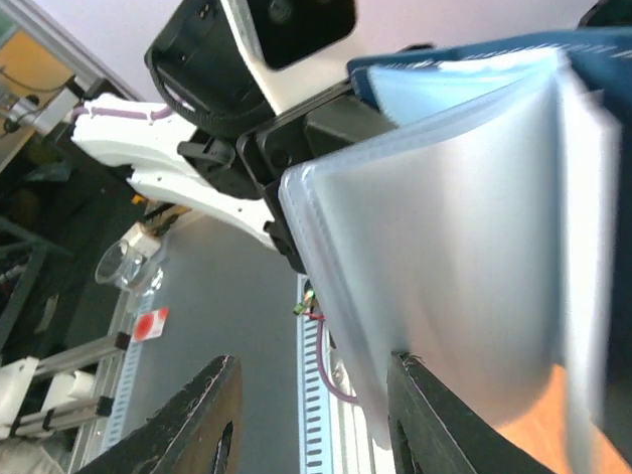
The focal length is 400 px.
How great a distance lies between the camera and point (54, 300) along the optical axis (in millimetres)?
3259

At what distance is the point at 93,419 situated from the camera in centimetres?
64.7

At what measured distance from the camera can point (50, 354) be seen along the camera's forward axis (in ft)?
9.216

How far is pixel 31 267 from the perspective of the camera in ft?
10.892

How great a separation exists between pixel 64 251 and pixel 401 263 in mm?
4076

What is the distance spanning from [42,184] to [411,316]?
17.105ft

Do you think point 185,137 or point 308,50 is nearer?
point 308,50

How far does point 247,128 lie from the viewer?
0.232 meters

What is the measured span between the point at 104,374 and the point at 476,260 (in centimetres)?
79.3

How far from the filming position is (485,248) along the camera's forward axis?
0.303 ft

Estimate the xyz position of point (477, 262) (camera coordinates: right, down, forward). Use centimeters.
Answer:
(3.8, 0.6, 9.3)

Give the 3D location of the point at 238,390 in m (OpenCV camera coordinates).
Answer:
(-0.019, 0.038, 0.097)

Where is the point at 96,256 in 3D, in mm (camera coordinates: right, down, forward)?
(-1820, 158, 3236)

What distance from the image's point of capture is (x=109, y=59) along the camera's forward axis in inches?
23.45

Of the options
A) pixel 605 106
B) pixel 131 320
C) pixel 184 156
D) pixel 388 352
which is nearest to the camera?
pixel 605 106

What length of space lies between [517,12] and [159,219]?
0.788m

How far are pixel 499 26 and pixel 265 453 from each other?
658 millimetres

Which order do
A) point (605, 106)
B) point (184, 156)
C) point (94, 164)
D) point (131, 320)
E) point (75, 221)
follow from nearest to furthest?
point (605, 106), point (184, 156), point (94, 164), point (131, 320), point (75, 221)

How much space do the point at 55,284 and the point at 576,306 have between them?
4050mm

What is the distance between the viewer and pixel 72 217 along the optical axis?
13.190 feet

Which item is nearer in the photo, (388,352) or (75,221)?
(388,352)

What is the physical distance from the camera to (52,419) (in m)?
0.697

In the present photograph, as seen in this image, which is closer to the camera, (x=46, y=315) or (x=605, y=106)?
(x=605, y=106)
